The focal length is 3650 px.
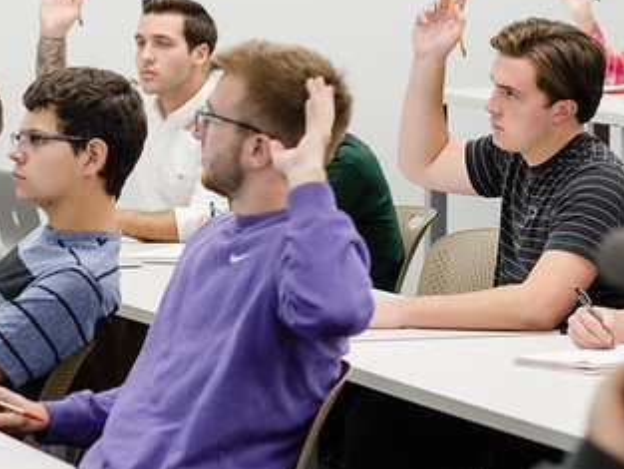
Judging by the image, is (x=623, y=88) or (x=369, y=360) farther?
(x=623, y=88)

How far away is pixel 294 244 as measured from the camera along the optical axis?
4.85 m

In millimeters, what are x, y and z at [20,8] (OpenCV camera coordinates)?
(-1090, -844, 13713)

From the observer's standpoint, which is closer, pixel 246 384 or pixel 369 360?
pixel 246 384

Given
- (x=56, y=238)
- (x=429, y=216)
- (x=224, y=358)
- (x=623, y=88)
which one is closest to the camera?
(x=224, y=358)

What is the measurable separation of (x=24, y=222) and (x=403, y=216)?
95cm

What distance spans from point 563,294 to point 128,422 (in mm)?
1498

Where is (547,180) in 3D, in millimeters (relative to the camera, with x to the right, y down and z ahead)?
(441, -101, 6839)

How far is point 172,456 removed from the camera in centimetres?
497

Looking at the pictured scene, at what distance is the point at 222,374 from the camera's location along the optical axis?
496 centimetres

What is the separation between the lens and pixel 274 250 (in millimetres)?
5058

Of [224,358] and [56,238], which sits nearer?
[224,358]

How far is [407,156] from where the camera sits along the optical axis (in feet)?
27.4

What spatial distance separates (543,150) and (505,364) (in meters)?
0.97

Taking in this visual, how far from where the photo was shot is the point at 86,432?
5.57m

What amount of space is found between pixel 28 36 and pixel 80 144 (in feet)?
25.6

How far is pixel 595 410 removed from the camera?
2594 millimetres

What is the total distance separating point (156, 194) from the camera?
33.2ft

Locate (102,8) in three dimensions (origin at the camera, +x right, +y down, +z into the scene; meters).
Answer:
(-0.79, -0.85, 13.86)

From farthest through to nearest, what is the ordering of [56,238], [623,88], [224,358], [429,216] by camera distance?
[623,88], [429,216], [56,238], [224,358]

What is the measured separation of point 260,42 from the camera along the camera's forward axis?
5531 millimetres

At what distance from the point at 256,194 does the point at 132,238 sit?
3.91 metres

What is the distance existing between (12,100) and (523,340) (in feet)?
25.0
